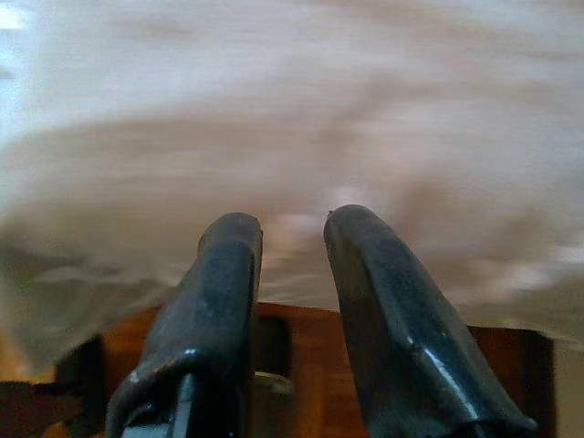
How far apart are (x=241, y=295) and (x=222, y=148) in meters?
0.078

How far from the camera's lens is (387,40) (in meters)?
0.124

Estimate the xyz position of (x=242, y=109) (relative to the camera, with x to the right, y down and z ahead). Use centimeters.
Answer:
(-1.6, -3.7, 12.6)

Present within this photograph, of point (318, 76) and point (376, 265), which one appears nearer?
point (376, 265)

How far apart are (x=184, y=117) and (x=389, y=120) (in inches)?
2.80

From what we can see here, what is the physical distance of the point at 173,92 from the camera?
12.5cm

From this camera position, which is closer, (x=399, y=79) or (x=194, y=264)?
(x=194, y=264)

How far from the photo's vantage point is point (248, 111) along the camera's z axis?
0.412 ft

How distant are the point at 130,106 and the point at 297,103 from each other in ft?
0.190

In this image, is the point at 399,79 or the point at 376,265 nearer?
the point at 376,265

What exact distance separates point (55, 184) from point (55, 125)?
0.070ft

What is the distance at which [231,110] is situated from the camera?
0.125 metres

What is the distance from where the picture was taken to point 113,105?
5.00 inches

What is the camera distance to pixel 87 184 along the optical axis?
0.131 meters

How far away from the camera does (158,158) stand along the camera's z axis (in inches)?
5.10

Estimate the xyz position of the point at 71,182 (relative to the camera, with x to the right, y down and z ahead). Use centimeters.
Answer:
(-7.9, -1.2, 13.2)

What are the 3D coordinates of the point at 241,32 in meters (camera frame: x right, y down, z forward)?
(-0.016, -0.062, 0.123)

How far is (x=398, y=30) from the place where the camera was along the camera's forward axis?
0.405 feet

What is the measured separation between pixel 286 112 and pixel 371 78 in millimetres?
32

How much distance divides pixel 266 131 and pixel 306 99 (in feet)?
0.058

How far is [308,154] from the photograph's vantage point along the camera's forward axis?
0.130 m
